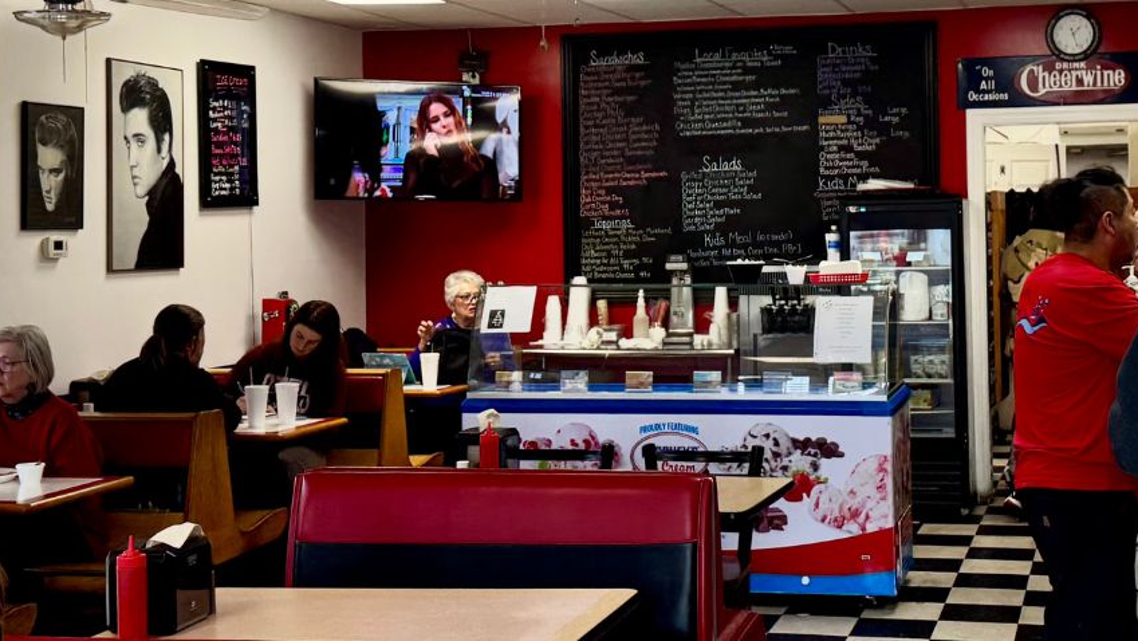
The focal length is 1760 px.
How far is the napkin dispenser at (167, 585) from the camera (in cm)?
269.1
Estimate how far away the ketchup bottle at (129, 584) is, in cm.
260.9
